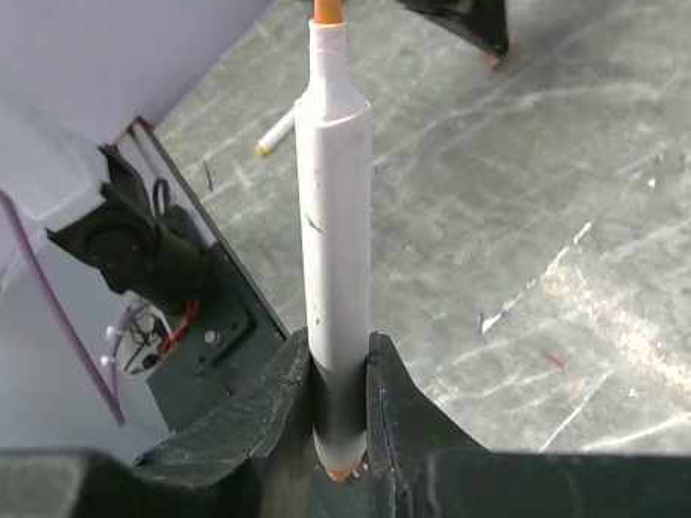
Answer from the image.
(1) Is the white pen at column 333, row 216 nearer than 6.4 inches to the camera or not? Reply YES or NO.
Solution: YES.
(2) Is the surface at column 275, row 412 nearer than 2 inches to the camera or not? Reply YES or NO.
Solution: NO.
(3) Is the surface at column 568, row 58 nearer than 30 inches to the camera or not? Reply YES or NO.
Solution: YES.
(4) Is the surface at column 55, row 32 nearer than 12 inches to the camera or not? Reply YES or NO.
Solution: NO.
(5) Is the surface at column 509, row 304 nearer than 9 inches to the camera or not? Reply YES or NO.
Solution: NO.
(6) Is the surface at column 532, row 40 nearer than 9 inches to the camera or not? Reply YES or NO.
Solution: NO.
